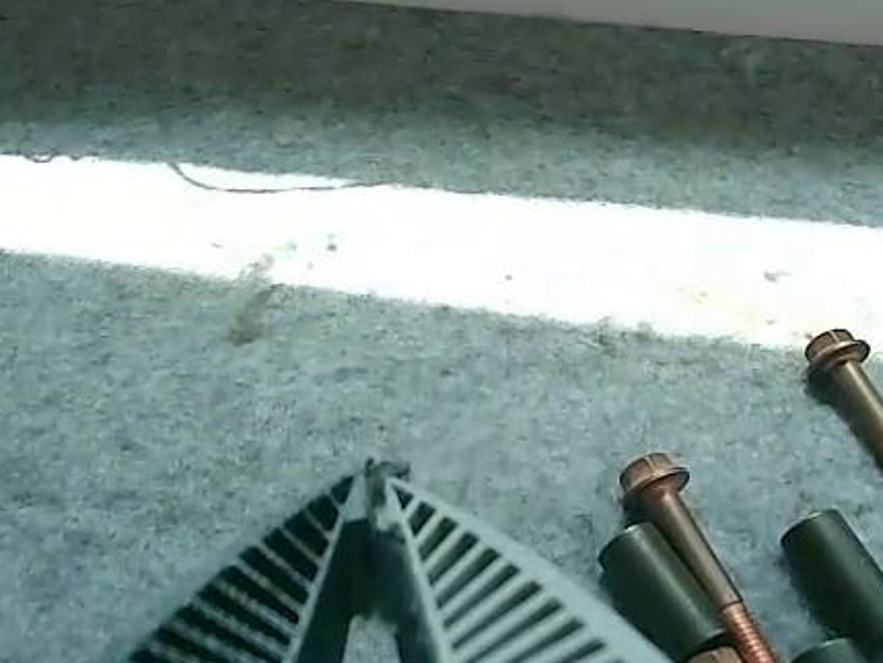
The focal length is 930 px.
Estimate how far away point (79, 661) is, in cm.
22.7
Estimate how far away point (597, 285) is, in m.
0.326
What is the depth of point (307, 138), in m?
0.374
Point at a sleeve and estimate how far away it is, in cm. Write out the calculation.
Position in the image: (846, 575)
Edges: (811, 606), (875, 561)
Apparent size = sqrt((875 - 811)**2 + (606 - 561)**2) = 78 px
Actual size ~ 2.0 cm
Distance = focal length * actual size / apparent size = 930 * 2.0 / 78 = 23.8 cm
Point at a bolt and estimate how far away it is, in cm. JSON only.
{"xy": [709, 561], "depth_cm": 24.3}
